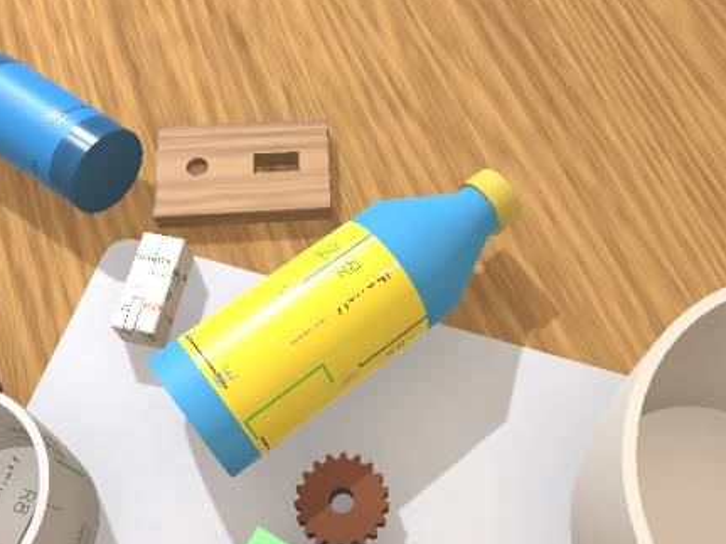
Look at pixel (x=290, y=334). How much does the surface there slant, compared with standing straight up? 78 deg
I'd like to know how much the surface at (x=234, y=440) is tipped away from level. 54 deg
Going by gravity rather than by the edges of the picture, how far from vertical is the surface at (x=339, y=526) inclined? 90 deg
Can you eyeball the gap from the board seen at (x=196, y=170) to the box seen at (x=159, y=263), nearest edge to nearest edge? 14 millimeters
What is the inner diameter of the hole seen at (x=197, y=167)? 12 millimeters
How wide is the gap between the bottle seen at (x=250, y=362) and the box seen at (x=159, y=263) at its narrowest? 18 millimeters
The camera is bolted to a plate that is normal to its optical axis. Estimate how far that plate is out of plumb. 64 deg
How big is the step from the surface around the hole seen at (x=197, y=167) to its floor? 6 millimeters
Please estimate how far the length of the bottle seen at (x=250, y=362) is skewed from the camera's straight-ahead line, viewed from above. 53 deg
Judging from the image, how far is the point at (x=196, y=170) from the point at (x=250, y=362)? 147 millimeters
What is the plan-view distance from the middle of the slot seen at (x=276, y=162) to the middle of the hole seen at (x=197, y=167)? 41 millimeters
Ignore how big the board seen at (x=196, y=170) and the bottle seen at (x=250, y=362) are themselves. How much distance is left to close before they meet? 29 millimeters
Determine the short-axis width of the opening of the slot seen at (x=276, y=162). 12 millimeters
